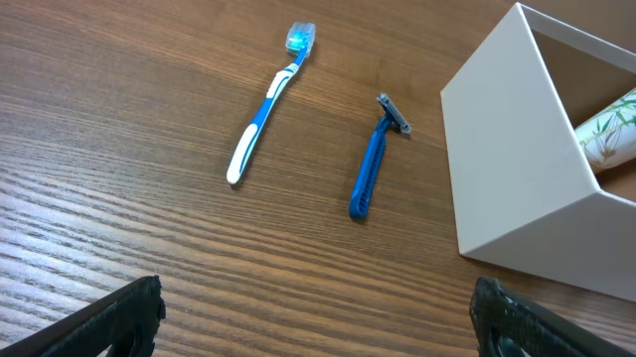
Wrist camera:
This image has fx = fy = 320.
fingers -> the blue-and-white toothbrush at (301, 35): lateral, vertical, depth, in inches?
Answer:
Estimate: 0.6 inches to the left, 2.4 inches up and 10.2 inches forward.
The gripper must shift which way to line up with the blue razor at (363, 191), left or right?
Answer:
The answer is right.
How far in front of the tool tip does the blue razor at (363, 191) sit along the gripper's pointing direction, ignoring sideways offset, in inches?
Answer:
It's 5.2 inches.
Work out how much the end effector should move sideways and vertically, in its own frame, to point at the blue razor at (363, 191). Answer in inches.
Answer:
To line the gripper up with the blue razor at (363, 191) in its own frame, it should move 1.3 inches to the right and 1.5 inches down.
